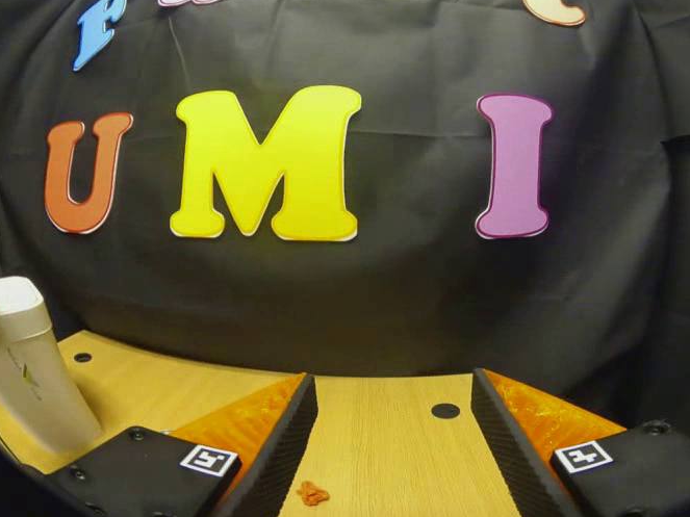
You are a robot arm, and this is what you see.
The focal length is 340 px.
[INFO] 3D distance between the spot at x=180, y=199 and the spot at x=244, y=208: 13.5 cm
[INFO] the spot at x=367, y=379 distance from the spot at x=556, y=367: 42.9 cm
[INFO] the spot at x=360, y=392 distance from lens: 62.4 cm
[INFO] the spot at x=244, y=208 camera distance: 55.3 cm
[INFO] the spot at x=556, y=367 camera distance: 61.5 cm
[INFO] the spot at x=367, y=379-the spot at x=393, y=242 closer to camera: the spot at x=393, y=242
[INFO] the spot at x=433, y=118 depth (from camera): 51.9 cm
